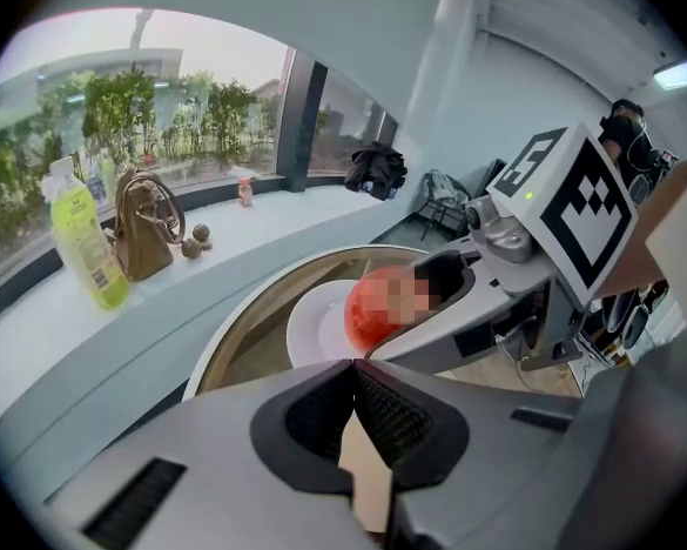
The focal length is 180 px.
**Question:** Camera distance of the spot at (428, 133) in m?
**Answer:** 1.12 metres

**Question:** In this photo, does the spot at (224, 368) lie less than 0.3 metres from the point the shot was taken from? Reply YES or NO.
**Answer:** YES

**Question:** Is the spot at (477, 175) more remote from the camera than the spot at (291, 216)? Reply YES or NO.
**Answer:** YES

**Question:** Guess how far the spot at (473, 310) is from the lens. In m, please.
**Answer:** 0.09 metres

**Question:** Is the spot at (217, 246) more in the foreground than the spot at (466, 146)? Reply YES or NO.
**Answer:** YES

**Question:** Not the pixel distance, the real one: how far is the spot at (466, 146) from the spot at (428, 133) in m?
**Answer:** 1.17 metres

